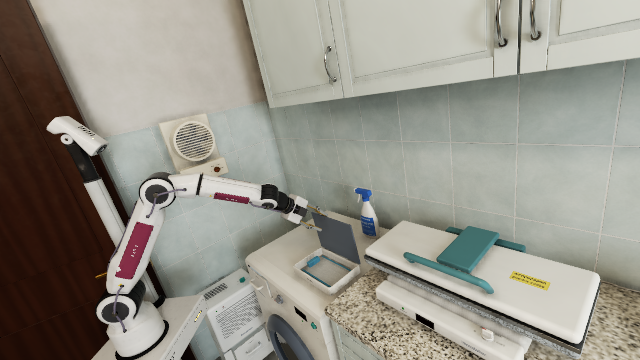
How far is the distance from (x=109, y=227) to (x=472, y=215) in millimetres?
1336

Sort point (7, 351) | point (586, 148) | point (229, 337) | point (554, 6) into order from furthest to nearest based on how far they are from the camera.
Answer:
1. point (229, 337)
2. point (7, 351)
3. point (586, 148)
4. point (554, 6)

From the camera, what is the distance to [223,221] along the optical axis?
1794 millimetres

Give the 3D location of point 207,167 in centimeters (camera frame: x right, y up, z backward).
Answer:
(-63.7, 7.1, -157.4)

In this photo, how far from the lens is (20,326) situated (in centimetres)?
112.9

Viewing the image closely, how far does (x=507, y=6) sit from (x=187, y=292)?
195.0 centimetres

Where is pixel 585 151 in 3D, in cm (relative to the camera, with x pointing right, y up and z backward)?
(71.5, 7.7, -74.9)

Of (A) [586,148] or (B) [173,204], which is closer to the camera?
(A) [586,148]

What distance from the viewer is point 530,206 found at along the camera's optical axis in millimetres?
897

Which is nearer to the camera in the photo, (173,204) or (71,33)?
(71,33)

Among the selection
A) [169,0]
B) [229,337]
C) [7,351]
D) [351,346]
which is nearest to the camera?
[351,346]

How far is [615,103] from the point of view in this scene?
67.7cm

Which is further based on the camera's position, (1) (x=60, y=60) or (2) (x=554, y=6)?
(1) (x=60, y=60)

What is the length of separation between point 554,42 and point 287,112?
54.09 inches

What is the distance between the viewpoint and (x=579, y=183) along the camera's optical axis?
783mm

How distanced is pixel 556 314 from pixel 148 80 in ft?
6.003

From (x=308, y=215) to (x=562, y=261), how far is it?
1.400 meters

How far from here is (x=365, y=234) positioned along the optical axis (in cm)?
134.6

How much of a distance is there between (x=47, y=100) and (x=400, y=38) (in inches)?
49.42

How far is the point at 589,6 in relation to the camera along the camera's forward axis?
0.480m

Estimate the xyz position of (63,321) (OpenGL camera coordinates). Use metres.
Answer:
(-1.095, -0.604, -1.188)

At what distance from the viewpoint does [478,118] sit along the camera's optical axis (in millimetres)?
920

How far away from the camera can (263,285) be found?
4.251 ft
